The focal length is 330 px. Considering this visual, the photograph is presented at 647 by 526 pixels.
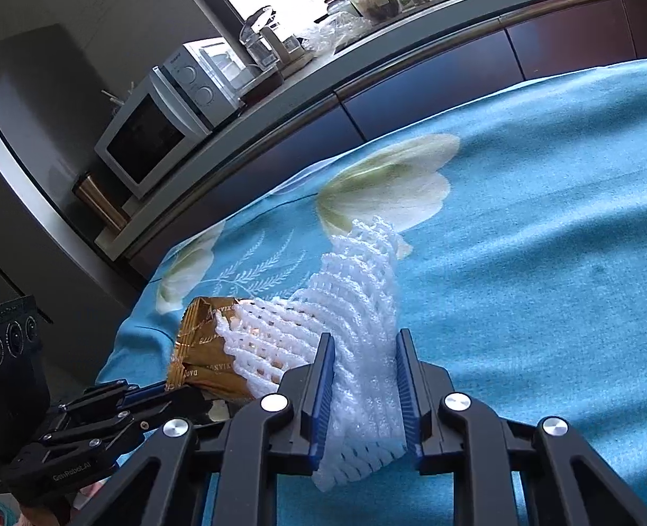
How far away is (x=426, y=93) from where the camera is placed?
0.500 metres

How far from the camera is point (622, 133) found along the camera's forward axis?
0.129 m

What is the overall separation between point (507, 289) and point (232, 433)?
0.130m

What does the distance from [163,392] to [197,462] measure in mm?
115

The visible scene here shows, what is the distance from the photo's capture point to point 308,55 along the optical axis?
0.838 meters

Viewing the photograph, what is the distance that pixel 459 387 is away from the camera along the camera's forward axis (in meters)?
0.119

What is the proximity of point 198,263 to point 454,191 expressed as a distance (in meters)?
0.328

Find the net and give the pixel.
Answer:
[350, 320]

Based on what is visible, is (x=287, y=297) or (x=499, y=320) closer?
(x=499, y=320)

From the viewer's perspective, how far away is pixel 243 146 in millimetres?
602

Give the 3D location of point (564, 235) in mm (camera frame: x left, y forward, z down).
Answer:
(-116, 126, -14)

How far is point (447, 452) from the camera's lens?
0.060 meters

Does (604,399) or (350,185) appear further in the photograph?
(350,185)

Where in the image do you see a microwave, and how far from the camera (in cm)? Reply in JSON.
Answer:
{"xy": [160, 135], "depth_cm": 75.9}

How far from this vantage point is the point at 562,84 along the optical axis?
18.0cm

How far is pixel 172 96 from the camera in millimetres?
668

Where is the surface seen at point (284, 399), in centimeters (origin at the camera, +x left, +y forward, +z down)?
(1.1, 8.1, 3.6)

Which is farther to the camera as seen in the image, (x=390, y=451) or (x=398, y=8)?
(x=398, y=8)

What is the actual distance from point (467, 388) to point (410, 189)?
0.155 metres
